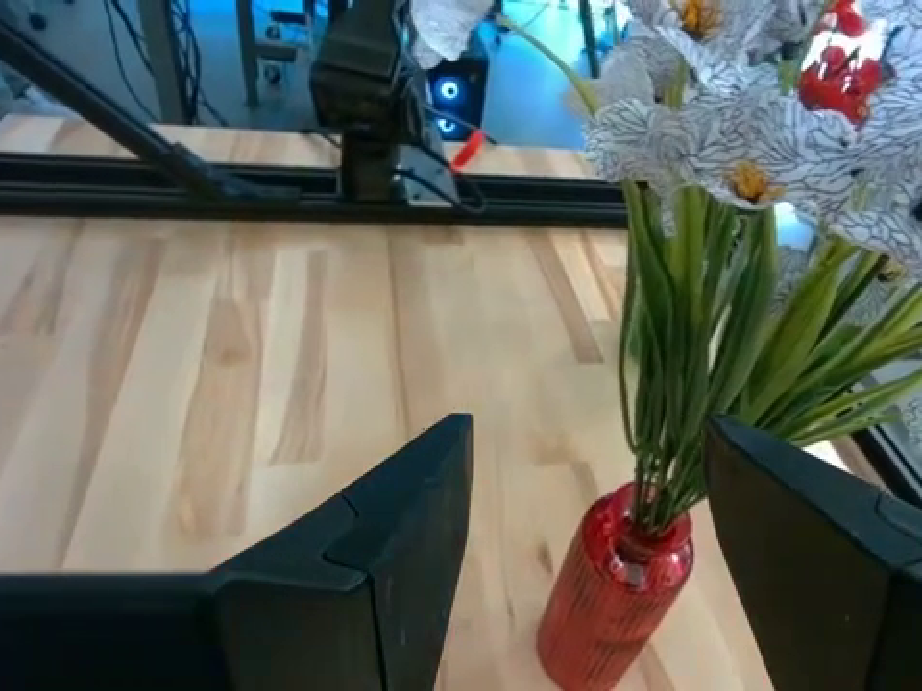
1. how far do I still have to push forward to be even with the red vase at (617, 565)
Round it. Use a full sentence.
The red vase at (617, 565) lies ahead of the gripper tips, along the gripper axis, by 11cm.
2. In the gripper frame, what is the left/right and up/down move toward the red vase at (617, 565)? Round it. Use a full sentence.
The in-plane displacement from the gripper axis to the red vase at (617, 565) amounts to 2cm to the right and 12cm down.
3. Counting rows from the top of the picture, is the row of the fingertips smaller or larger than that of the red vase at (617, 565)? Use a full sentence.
The row number is smaller for the fingertips.
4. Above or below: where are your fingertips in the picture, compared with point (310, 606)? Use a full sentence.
In the picture, the fingertips are above point (310, 606).
